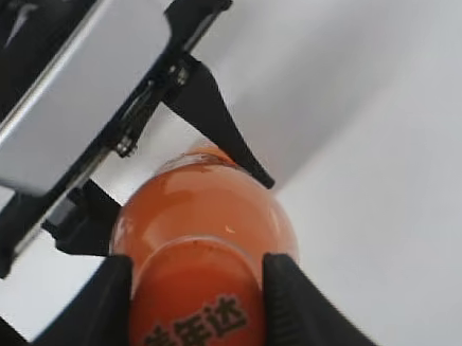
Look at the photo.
Operator: Tell the distance of the fingers tips to the orange cap at 196,317. Report lengths in metres.
Robot: Distance is 0.014 m.
